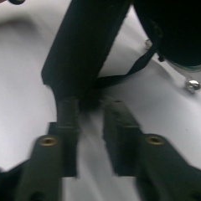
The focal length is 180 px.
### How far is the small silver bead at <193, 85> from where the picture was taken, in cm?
16.1 centimeters

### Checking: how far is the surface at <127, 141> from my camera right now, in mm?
77 millimeters

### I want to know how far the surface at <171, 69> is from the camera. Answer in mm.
175 millimeters

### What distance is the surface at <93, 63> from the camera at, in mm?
96 millimeters

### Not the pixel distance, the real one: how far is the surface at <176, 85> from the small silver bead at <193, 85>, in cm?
1.3 centimeters

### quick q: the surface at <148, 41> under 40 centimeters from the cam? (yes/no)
Yes

